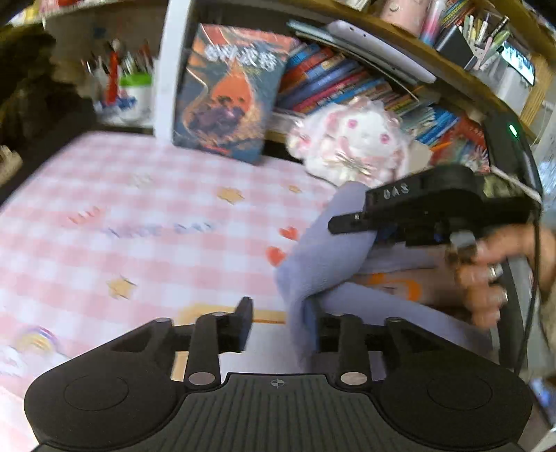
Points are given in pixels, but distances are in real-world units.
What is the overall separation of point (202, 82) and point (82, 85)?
1.166 ft

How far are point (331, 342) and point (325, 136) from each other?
0.41 m

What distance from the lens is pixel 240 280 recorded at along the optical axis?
26.2cm

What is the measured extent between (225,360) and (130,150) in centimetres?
39.3

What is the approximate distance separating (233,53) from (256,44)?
0.04 meters

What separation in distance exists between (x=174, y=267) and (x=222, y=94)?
0.989 ft

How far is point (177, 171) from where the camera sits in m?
0.37

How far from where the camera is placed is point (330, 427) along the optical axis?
0.142 ft

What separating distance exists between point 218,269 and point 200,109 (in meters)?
0.30

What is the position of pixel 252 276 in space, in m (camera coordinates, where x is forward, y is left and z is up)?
(0.270, 0.027, -0.038)

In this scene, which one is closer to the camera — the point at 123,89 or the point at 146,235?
the point at 146,235

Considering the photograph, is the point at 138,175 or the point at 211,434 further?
the point at 138,175

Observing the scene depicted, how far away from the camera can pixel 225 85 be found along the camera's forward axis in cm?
37.1

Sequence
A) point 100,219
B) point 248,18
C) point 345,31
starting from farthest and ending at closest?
1. point 248,18
2. point 345,31
3. point 100,219

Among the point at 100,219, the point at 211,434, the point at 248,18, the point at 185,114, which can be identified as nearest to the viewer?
the point at 211,434

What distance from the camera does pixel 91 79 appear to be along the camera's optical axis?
0.42 metres

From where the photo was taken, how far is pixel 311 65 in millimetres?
440

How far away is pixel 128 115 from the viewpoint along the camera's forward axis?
1.505 ft

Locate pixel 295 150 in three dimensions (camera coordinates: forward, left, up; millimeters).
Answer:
(465, -30, 168)

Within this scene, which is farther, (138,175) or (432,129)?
(432,129)

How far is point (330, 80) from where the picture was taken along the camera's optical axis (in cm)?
46.0

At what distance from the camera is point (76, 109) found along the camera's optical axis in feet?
1.18

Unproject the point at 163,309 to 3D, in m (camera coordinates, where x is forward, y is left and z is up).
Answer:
(0.214, 0.105, -0.063)
